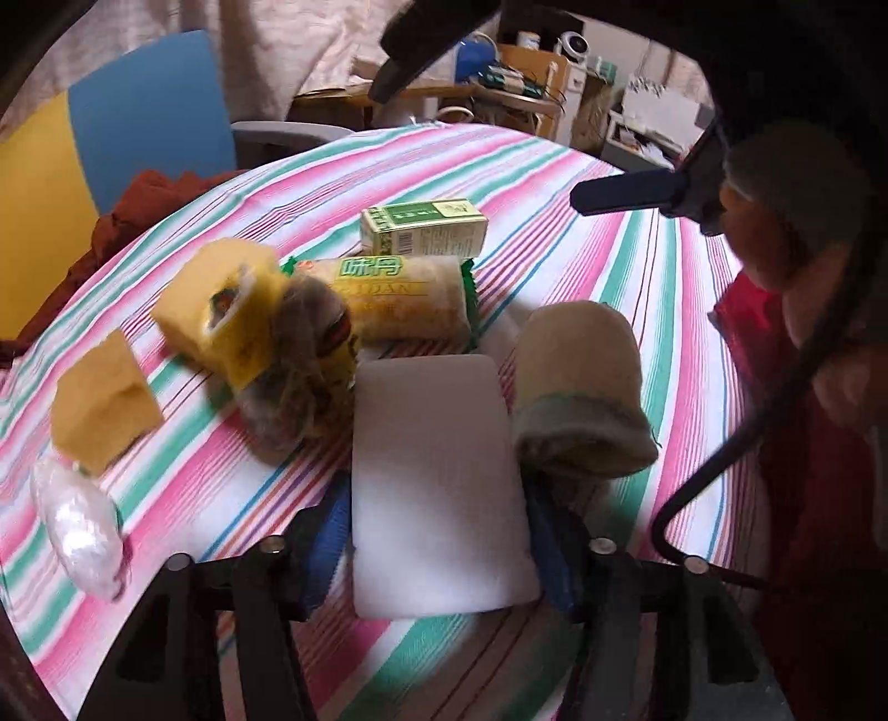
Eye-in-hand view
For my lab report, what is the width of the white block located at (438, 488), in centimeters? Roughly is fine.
about 6 cm
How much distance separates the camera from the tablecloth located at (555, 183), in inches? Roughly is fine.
about 12 in
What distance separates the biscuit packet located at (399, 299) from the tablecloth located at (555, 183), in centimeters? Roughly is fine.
about 29 cm
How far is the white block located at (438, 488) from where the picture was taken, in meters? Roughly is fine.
about 0.11 m
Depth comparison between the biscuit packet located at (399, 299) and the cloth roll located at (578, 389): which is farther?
the biscuit packet
